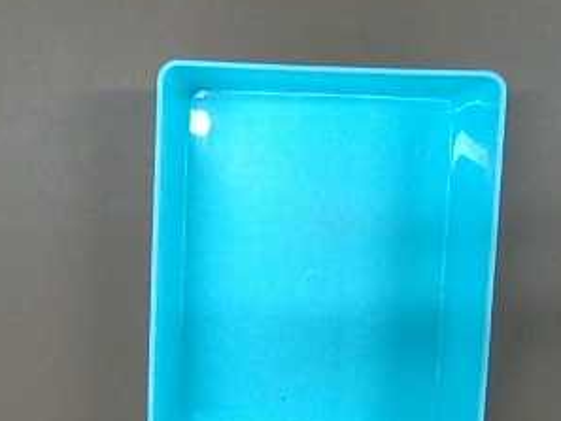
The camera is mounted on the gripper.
Estimate the camera's range to pixel <108, 395>. Report lengths in millimeters. Tell me briefly.
Answer:
Pixel <108, 395> is at a depth of 621 mm.
depth from camera for pixel <180, 255>
Report lengths in millimeters. Tell me briefly.
Answer:
The picture puts pixel <180, 255> at a depth of 599 mm.
Between pixel <484, 299> and pixel <102, 227>, what's closest to the camera? Use a full sentence.
Answer:
Between pixel <484, 299> and pixel <102, 227>, the one more in the foreground is pixel <484, 299>.
Taking 1500 mm as the threshold, is pixel <295, 323> beyond it from the camera?
Answer:
no
Estimate how far from the lens pixel <114, 244> is. Report lengths in millimeters. Tell me briefly.
Answer:
Pixel <114, 244> has a depth from the camera of 614 mm.
